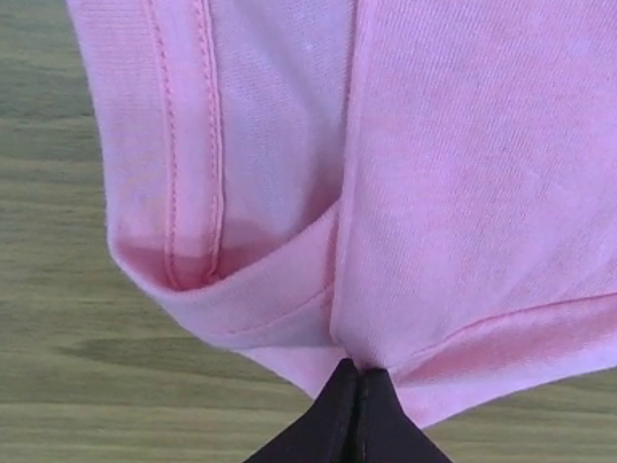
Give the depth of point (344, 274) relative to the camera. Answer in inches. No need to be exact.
5 inches
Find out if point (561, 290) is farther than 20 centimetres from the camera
No
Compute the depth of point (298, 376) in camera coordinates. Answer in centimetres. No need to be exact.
16 centimetres
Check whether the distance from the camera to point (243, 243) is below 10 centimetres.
No
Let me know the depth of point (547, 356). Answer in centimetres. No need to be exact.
14 centimetres
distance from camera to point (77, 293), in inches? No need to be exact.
6 inches
